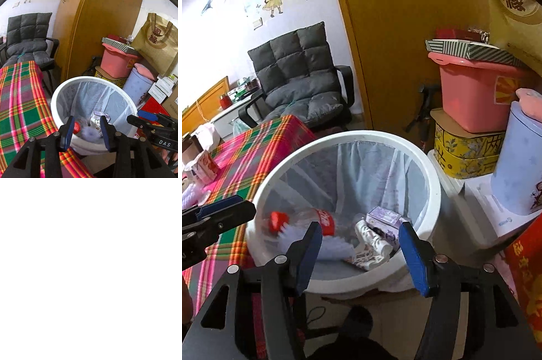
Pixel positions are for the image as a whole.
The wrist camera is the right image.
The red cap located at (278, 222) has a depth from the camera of 19.4 cm.
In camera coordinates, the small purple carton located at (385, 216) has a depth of 27.8 cm.
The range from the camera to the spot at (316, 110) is 56.7 cm.
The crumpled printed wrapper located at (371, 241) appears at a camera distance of 23.4 cm.
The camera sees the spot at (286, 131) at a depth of 37.9 cm.
